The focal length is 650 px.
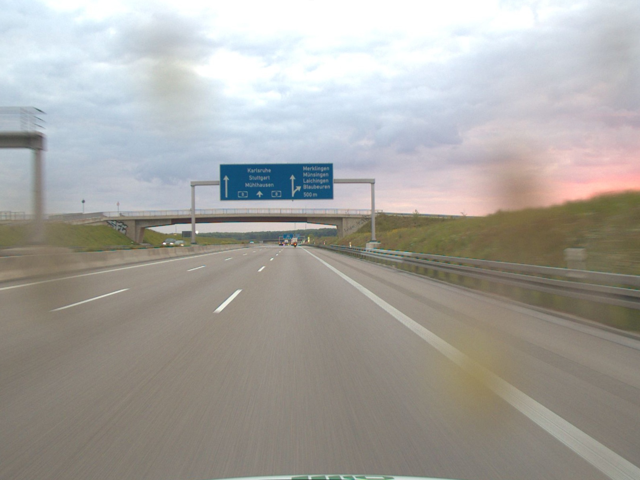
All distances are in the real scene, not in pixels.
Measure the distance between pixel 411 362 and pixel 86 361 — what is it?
413 centimetres

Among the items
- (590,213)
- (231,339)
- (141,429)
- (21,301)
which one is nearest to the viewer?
(141,429)

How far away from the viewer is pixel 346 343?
9.66 m

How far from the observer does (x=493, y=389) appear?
6.84 metres

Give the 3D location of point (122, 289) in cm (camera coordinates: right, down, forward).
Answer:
(-617, 146, 2005)

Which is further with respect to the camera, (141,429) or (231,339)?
(231,339)

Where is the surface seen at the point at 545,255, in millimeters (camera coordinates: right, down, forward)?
(8704, 570, 25122)

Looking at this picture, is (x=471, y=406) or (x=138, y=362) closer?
(x=471, y=406)

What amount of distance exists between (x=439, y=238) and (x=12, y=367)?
38.8m

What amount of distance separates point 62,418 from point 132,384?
1344mm

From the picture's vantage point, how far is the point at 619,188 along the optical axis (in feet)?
91.7

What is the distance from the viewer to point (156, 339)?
9989 millimetres

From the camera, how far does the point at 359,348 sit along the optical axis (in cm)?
931

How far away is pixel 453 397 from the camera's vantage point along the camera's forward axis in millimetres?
6546

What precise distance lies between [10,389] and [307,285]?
16.0m

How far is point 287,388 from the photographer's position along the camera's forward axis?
22.1ft

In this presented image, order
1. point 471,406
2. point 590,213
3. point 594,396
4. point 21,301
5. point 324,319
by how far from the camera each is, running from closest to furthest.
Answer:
point 471,406 < point 594,396 < point 324,319 < point 21,301 < point 590,213

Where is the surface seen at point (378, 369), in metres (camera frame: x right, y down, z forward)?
(0.70, 1.48, 7.78)

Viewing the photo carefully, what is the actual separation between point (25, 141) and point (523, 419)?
2735 cm

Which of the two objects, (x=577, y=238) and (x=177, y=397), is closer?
(x=177, y=397)

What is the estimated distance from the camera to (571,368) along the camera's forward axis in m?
7.98

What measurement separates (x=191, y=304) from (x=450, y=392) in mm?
9844

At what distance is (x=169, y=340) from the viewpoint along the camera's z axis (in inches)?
392
